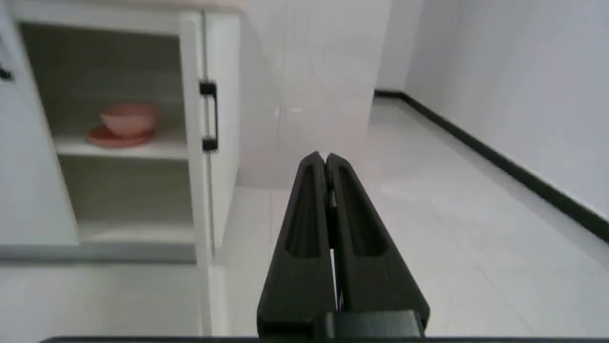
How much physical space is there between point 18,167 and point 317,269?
1.017 meters

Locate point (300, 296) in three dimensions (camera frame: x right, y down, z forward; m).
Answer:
(-0.001, 0.026, 0.066)

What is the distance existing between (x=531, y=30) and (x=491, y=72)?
1.052 ft

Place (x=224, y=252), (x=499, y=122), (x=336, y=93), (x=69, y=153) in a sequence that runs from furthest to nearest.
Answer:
(x=499, y=122), (x=336, y=93), (x=224, y=252), (x=69, y=153)

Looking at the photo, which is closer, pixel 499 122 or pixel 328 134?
pixel 328 134

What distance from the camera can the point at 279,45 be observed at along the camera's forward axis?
1217 millimetres

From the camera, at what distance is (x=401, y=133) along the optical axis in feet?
6.286

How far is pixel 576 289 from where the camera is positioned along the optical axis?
101.8 cm

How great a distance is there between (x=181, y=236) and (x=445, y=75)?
2317 millimetres

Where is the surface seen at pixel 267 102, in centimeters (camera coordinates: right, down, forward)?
(-16.5, -30.5, 131.8)

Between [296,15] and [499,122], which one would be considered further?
[499,122]

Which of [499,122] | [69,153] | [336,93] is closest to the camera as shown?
[69,153]

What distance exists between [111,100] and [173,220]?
45.7 centimetres

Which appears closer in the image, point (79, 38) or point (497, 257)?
point (79, 38)

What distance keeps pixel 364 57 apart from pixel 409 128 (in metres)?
0.878

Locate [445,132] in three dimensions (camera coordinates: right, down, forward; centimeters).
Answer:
(90.1, -26.7, 200.2)

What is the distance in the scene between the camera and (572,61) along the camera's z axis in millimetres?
1460

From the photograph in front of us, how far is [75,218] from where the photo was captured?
897 mm

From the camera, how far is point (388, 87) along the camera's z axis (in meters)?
2.926

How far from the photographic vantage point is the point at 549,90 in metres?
1.574

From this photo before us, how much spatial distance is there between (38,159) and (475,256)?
1360mm

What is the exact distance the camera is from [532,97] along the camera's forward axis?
5.487ft

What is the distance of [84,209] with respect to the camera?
936 millimetres
